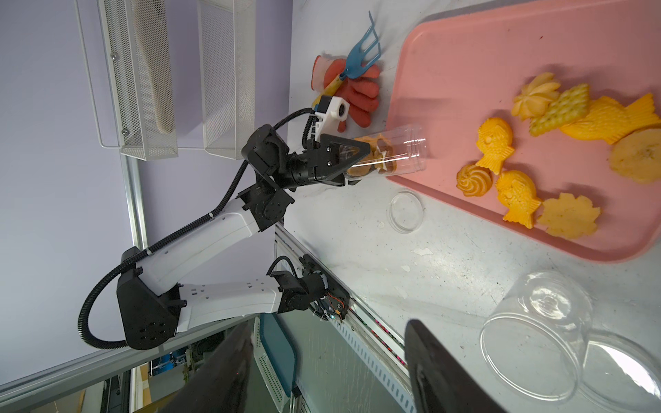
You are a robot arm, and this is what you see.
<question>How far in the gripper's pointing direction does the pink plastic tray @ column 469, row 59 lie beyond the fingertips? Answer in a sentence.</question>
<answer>The remaining forward travel before the fingers are even with the pink plastic tray @ column 469, row 59 is 0.282 m.</answer>
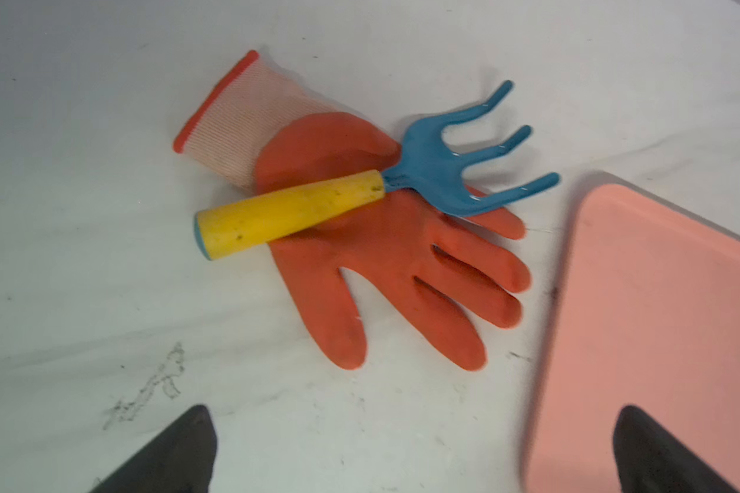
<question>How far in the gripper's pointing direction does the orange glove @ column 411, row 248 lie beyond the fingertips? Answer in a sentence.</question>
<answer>The remaining forward travel before the fingers are even with the orange glove @ column 411, row 248 is 0.137 m.</answer>
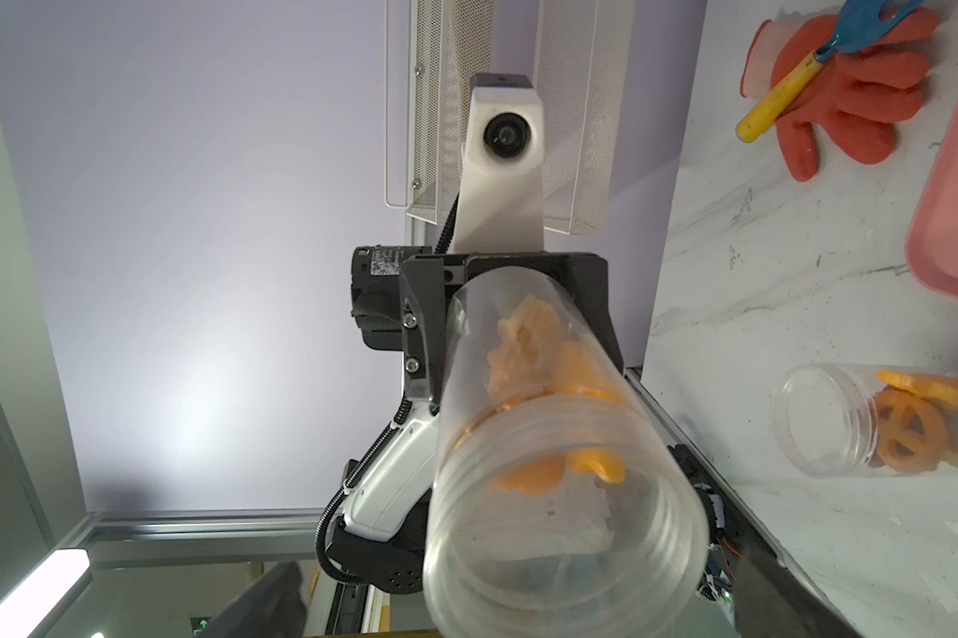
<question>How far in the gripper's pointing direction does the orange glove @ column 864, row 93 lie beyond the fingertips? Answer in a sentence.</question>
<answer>The remaining forward travel before the fingers are even with the orange glove @ column 864, row 93 is 0.338 m.</answer>
